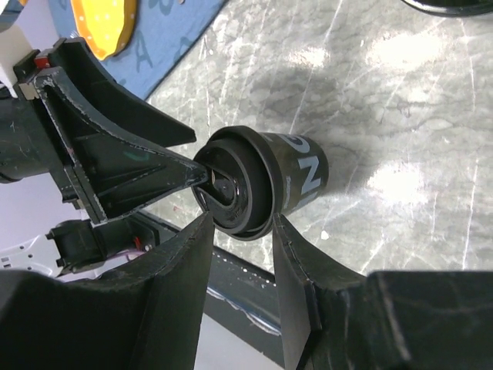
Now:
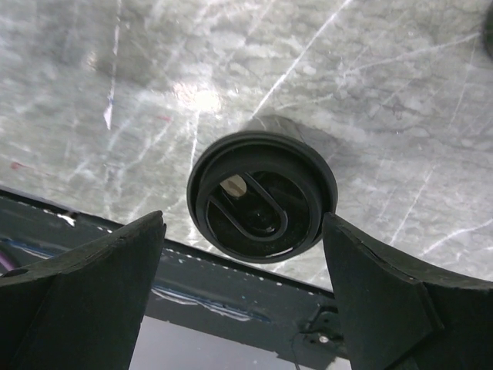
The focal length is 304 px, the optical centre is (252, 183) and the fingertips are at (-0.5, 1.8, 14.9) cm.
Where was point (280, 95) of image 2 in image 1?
[300, 124]
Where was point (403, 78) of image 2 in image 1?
[396, 76]
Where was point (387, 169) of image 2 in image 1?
[417, 173]
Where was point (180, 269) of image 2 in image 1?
[263, 295]
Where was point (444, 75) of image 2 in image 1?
[439, 58]
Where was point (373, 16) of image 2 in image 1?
[350, 37]
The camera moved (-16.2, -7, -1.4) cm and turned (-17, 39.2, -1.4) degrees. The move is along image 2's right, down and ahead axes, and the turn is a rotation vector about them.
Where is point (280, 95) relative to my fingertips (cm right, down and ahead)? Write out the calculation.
Same point in image 1: (300, 124)
Lens distortion: small
Without the rotation = (300, 124) rotated by (17, -39.2, 1.4) degrees = (68, -2)
Shift in x = 68 - 280 = -212 px
Pixels from centre = 68 - 252 = -184 px
Depth = (focal length · move right - pixels from centre · move ahead) / shift = (304 · (-16.2) - (-184) · (-1.4)) / (-212) = (-4924.8 - 257.6) / (-212) = -5182.4 / (-212) = 24.4 cm
Right of the camera = (x - centre x) · depth / focal length = (280 - 252) · 24.4 / 304 = 2.2 cm
Down from the camera = (y - centre y) · depth / focal length = (95 - 183) · 24.4 / 304 = -7.1 cm
From the fingertips = (right, down, depth) - fingertips = (2.2, -7.1, 24.4) - (-0.5, 1.8, 14.9) = (2.7, -8.9, 9.5) cm
Between the fingers? no
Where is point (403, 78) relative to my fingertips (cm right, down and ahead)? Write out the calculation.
Same point in image 1: (396, 76)
Lens distortion: small
Without the rotation = (396, 76) rotated by (17, -39.2, 1.4) degrees = (184, -28)
Shift in x = 184 - 403 = -219 px
Pixels from centre = 184 - 252 = -68 px
Depth = (focal length · move right - pixels from centre · move ahead) / shift = (304 · (-16.2) - (-68) · (-1.4)) / (-219) = (-4924.8 - 95.2) / (-219) = -5020 / (-219) = 22.9 cm
Right of the camera ≈ 11.5 cm
Down from the camera ≈ -8.0 cm
From the fingertips = (right, down, depth) - fingertips = (11.5, -8.0, 22.9) - (-0.5, 1.8, 14.9) = (12.0, -9.8, 8.0) cm
Between the fingers? no
